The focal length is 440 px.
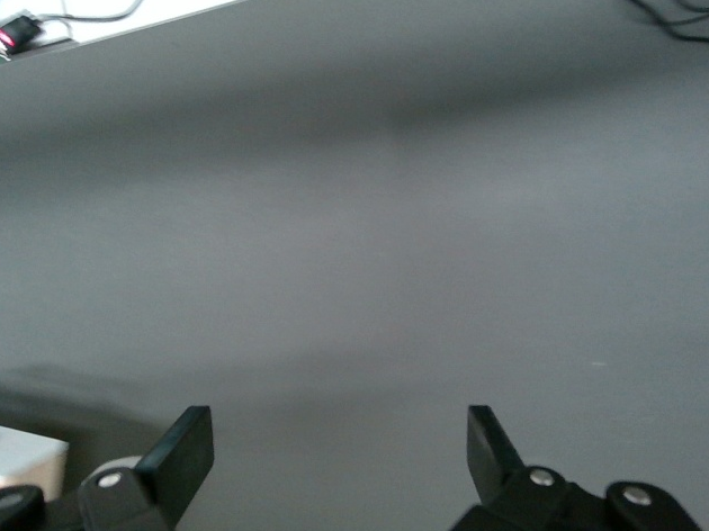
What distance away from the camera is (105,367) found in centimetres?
60.3

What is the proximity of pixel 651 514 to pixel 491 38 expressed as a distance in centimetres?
51.7

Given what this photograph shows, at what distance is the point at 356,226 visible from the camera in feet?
1.749

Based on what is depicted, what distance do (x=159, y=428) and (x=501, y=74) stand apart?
63.1 cm

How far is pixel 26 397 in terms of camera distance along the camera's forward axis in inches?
24.62

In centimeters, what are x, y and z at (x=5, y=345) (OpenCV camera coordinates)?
(-50.0, 11.5, 62.3)

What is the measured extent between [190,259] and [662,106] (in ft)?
1.923

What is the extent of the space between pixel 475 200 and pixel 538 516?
1.482 ft

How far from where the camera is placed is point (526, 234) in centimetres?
50.5

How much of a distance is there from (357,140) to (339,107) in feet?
0.147

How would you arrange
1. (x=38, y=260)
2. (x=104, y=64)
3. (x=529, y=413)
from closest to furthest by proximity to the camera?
(x=529, y=413) → (x=104, y=64) → (x=38, y=260)

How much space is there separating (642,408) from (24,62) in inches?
35.31

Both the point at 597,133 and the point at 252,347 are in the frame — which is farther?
the point at 252,347

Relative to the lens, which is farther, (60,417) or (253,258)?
(60,417)

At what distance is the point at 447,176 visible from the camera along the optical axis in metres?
0.512

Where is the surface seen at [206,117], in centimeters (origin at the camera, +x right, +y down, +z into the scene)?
(-18.7, -18.7, 55.0)

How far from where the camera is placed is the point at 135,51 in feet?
1.824

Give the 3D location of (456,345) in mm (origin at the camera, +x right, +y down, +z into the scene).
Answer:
(124, 98, 529)

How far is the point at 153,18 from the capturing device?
1.801 ft

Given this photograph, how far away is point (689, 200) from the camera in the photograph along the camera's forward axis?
47.7 cm

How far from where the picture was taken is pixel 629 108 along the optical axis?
0.477m

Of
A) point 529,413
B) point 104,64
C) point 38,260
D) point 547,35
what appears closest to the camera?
point 547,35
